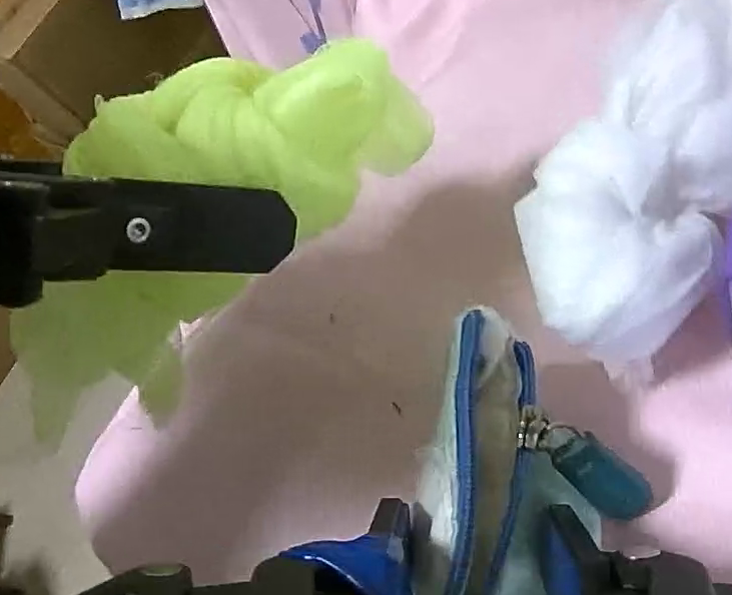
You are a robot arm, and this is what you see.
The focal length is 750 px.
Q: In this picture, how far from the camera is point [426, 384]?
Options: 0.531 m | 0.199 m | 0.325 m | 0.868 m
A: 0.199 m
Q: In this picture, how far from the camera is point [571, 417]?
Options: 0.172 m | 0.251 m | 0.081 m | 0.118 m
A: 0.172 m
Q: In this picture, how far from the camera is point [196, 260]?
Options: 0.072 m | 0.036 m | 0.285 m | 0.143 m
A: 0.143 m
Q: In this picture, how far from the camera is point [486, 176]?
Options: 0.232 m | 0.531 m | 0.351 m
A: 0.232 m
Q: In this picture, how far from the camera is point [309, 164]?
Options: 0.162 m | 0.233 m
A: 0.162 m
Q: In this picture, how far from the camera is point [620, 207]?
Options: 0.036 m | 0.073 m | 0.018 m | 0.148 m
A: 0.148 m
